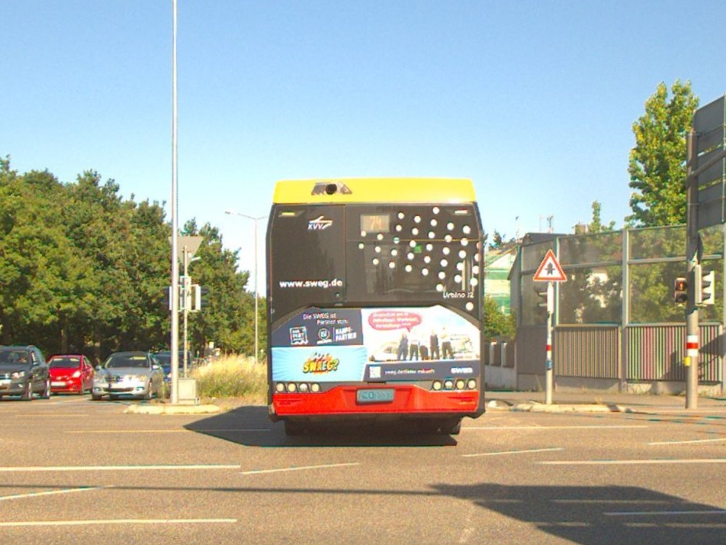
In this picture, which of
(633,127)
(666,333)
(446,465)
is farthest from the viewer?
(633,127)

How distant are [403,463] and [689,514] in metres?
4.06

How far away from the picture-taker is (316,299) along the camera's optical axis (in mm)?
13867

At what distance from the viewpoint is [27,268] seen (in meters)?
65.9

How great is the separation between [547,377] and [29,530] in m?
38.3

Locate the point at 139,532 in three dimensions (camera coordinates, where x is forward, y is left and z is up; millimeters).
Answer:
(9083, 1650, -1829)

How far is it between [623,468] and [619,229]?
99.6ft

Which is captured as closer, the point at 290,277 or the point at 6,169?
the point at 290,277

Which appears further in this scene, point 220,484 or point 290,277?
point 290,277

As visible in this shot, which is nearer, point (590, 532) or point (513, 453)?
point (590, 532)

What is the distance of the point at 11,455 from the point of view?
1402 cm

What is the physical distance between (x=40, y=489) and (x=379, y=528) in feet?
12.2

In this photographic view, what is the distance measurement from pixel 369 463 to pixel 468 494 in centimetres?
262

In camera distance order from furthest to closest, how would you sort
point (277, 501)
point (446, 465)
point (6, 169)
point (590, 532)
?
point (6, 169) → point (446, 465) → point (277, 501) → point (590, 532)

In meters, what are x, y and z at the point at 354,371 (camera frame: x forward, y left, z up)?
(13.70, 0.10, -1.05)

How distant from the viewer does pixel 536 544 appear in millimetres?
8557

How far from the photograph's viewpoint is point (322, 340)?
13812 mm

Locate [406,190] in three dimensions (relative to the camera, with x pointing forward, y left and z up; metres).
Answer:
(13.99, -0.50, 0.89)

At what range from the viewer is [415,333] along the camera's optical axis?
13.8 meters

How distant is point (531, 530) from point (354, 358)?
4972 mm

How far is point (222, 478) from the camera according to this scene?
11913 mm

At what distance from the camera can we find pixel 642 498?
10.6 metres

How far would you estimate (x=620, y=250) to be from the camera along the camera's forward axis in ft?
146
